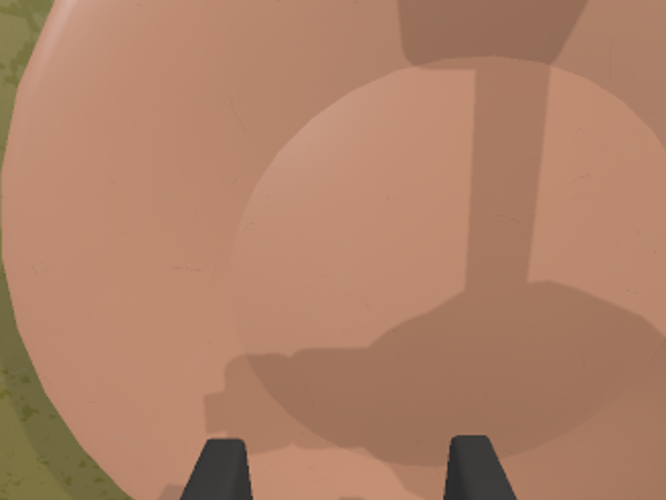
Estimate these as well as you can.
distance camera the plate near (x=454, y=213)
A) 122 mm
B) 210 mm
A)
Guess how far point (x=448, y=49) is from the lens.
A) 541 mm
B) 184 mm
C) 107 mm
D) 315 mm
C)
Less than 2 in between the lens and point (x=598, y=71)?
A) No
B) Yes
A)
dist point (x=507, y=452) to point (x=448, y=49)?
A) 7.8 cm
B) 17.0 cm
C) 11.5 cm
C)
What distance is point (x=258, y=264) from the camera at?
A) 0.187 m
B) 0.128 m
B)
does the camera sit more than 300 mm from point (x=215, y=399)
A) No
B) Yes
A)
